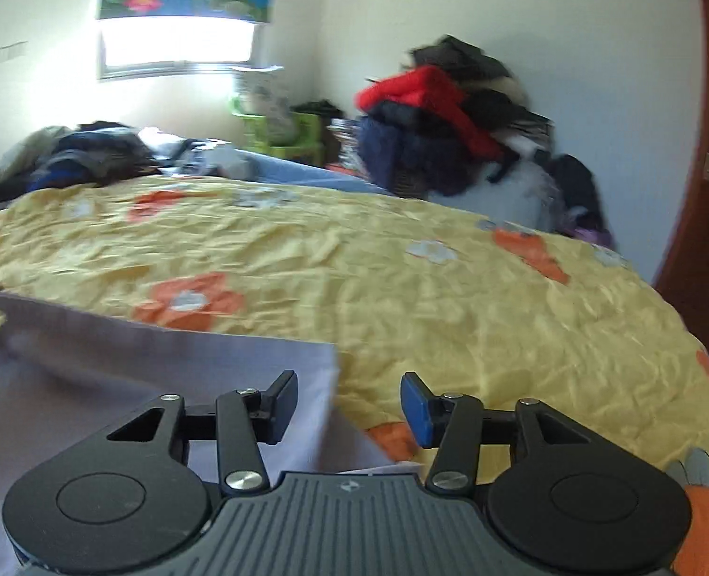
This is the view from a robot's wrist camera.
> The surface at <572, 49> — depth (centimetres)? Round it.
About 120 cm
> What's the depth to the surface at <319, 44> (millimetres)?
About 2244 mm
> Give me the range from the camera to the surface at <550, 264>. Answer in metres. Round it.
About 0.41 m
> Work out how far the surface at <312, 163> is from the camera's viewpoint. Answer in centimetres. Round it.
About 210 cm
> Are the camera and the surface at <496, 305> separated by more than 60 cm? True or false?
False
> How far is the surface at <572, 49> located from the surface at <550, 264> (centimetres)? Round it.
About 164 cm
